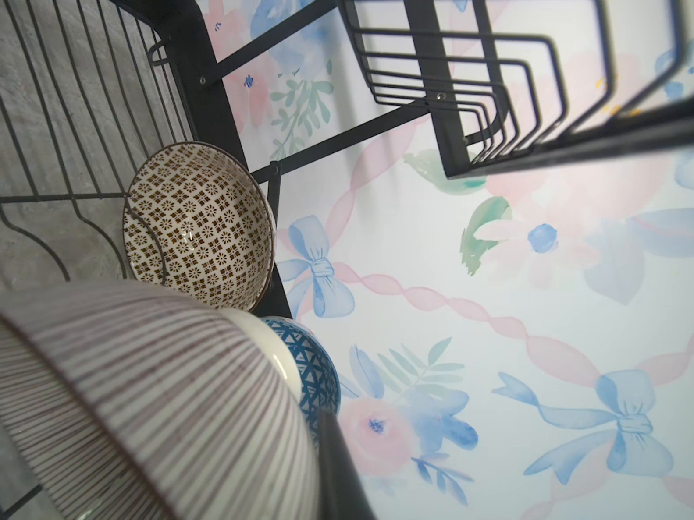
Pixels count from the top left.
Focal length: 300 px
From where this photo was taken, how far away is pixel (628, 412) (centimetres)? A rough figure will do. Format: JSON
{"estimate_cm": 41}
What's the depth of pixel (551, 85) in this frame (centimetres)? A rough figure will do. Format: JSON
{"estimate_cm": 32}
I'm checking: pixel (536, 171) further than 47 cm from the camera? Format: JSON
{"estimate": false}
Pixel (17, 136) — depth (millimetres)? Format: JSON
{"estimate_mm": 142}
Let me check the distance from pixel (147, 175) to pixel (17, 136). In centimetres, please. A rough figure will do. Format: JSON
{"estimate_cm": 7}
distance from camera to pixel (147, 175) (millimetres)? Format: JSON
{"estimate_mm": 180}
